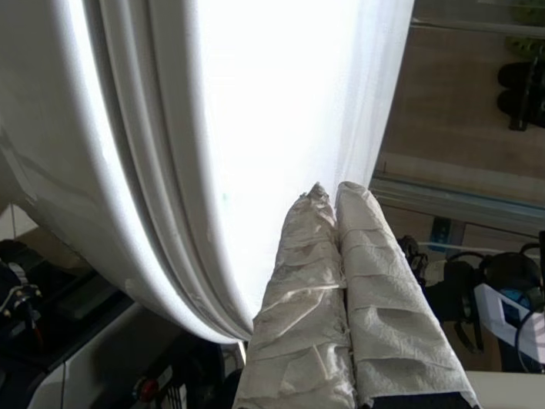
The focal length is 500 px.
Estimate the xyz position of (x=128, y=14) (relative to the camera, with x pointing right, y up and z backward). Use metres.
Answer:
(-0.043, 0.057, -0.152)

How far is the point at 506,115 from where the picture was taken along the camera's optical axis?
1544 mm

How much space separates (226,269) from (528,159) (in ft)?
5.105

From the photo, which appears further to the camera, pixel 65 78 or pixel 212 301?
pixel 212 301

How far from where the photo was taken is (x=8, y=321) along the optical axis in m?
0.462

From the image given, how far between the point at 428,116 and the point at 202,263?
154.8 centimetres

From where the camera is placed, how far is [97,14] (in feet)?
0.507

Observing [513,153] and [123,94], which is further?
[513,153]

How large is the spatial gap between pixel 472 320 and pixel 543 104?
3.686 feet

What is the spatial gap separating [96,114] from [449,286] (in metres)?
0.589

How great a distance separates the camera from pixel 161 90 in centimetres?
17.0

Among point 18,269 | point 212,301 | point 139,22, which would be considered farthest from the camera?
point 18,269

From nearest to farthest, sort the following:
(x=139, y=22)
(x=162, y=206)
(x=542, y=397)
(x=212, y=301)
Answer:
(x=139, y=22) < (x=162, y=206) < (x=212, y=301) < (x=542, y=397)

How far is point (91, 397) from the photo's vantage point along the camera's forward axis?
1.556 feet

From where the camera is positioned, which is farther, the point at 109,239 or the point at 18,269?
the point at 18,269

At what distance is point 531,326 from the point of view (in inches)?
23.73

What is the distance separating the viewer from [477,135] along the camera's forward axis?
5.213 feet

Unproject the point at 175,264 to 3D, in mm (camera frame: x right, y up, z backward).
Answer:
(-45, -28, -232)

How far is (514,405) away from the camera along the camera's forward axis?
1.265 ft

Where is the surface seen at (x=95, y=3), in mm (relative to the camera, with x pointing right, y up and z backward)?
(-55, 62, -158)

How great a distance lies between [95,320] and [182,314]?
233mm

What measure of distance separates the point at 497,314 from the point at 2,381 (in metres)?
0.554

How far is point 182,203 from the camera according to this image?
0.208 meters
